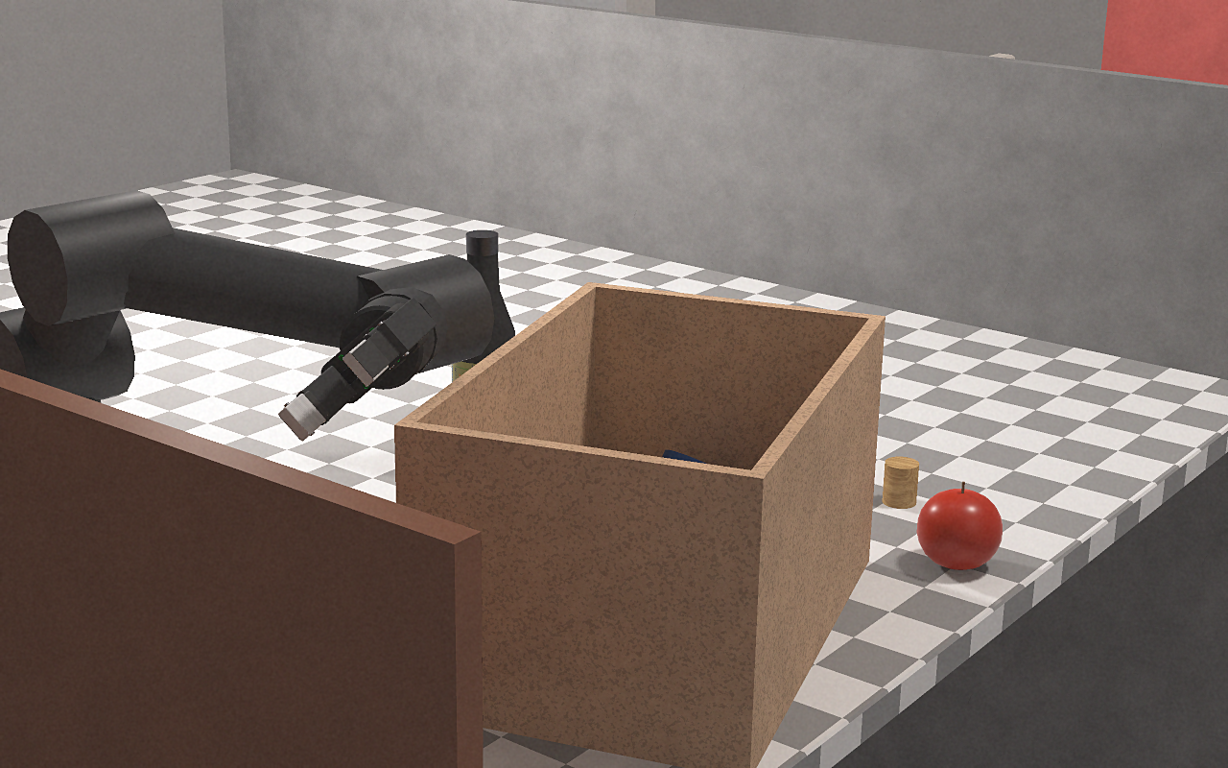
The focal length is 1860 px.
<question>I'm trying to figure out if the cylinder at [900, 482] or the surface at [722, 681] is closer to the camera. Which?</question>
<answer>The surface at [722, 681]</answer>
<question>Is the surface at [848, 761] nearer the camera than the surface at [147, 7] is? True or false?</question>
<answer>True</answer>
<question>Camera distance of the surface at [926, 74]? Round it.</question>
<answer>2.2 metres</answer>
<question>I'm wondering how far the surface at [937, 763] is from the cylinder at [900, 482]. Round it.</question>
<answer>0.9 metres</answer>
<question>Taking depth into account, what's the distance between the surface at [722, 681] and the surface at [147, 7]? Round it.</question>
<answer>3.7 metres</answer>
